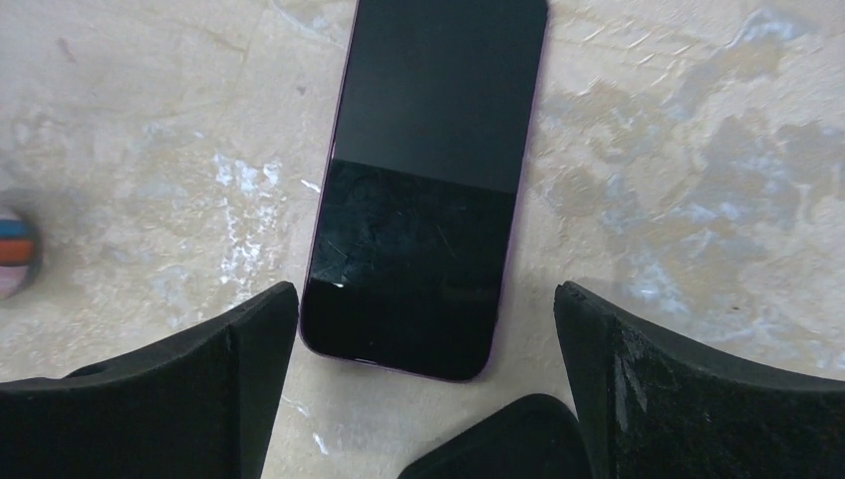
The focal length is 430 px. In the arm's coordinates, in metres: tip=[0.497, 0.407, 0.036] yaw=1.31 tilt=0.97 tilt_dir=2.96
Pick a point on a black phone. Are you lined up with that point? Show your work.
Black phone: at (421, 182)
Going straight down, the gripper lands at: (428, 290)
Offset right in the image ≈ -0.003 m
Offset up in the image ≈ 0.039 m
Image right, in the arm's axes = (cos(yaw), sin(yaw)) = (cos(1.31), sin(1.31)) = (0.258, 0.966)
Image up, in the arm's axes = (-sin(yaw), cos(yaw)) = (-0.966, 0.258)
Move = offset right × image right + offset up × image up = -0.003 × (0.258, 0.966) + 0.039 × (-0.966, 0.258) = (-0.038, 0.007) m
New position = tip + move = (0.497, 0.407) + (-0.038, 0.007) = (0.459, 0.414) m
Distance to move = √((-0.038)² + 0.007²) = 0.039 m
Lined up (within 0.02 m)? 0.039 ≥ 0.02, so no
